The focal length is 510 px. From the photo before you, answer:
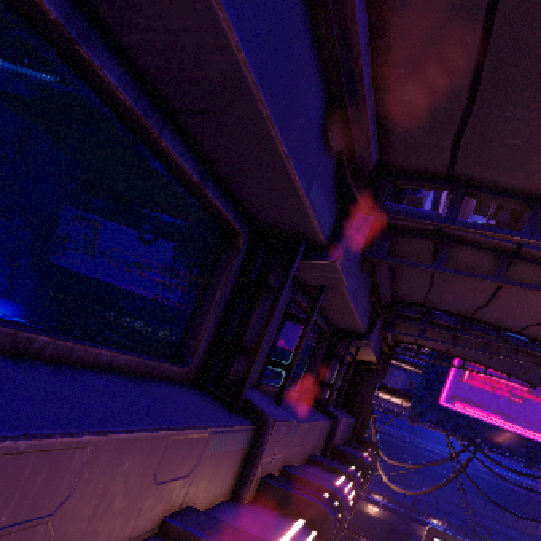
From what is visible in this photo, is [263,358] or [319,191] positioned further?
[263,358]

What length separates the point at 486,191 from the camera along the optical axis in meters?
4.19

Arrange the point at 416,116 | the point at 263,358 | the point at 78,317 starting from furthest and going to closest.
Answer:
the point at 263,358
the point at 416,116
the point at 78,317

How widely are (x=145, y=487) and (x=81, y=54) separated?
6.75 ft

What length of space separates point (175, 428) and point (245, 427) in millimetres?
1302

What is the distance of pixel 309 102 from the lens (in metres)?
3.16

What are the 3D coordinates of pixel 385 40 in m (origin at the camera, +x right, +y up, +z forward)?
(0.67, 1.28, 2.97)

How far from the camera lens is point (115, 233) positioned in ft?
9.99

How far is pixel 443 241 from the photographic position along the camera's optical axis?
553 centimetres

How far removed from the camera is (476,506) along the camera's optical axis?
121 ft

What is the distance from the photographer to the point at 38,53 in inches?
90.1

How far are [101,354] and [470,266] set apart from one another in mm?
4753

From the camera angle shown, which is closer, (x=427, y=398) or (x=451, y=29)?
(x=451, y=29)

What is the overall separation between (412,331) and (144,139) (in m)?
10.1

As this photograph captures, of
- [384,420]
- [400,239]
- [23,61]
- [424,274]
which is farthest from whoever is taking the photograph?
[384,420]

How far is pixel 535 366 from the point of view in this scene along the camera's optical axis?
10.4 meters

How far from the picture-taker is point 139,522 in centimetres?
274

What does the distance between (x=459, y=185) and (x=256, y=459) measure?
291 centimetres

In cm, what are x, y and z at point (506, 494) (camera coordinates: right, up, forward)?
(1967, -1862, 3864)

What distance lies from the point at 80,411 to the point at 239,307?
227 centimetres

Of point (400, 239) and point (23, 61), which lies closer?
point (23, 61)

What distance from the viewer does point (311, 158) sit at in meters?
3.49

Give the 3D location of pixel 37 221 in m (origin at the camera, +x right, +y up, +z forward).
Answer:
(-1.05, 0.20, 2.52)
